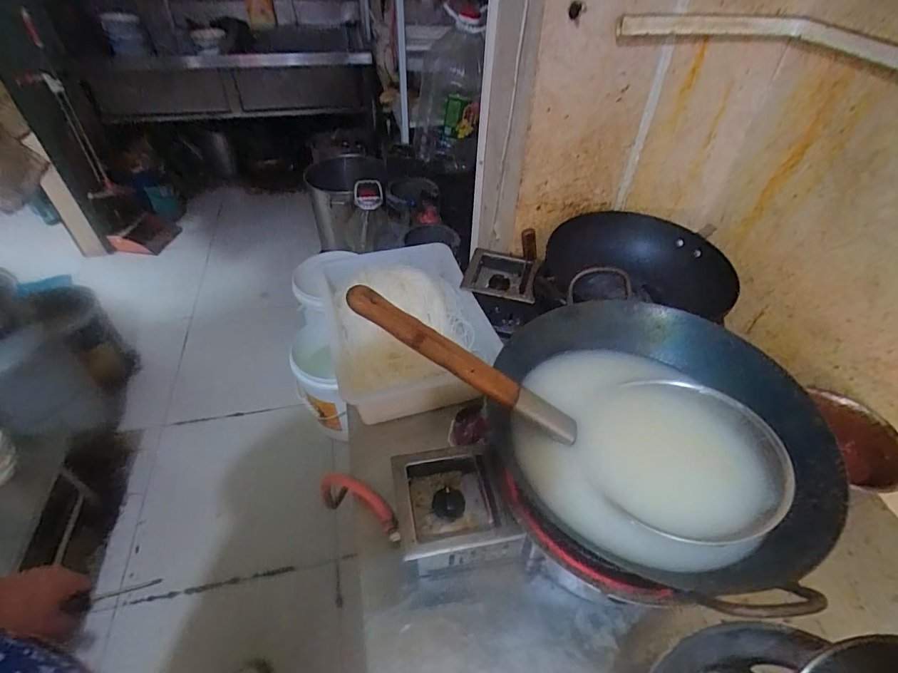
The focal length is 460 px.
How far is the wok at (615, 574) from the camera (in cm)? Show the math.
Edges: (574, 273), (782, 619)
Real span ≈ 51.7 cm
Span in pixels = √((782 − 574)² + (619 − 273)²) = 404 px
Depth = focal length × real span ÷ span in pixels = 460 × 51.7 ÷ 404 = 58.9 cm
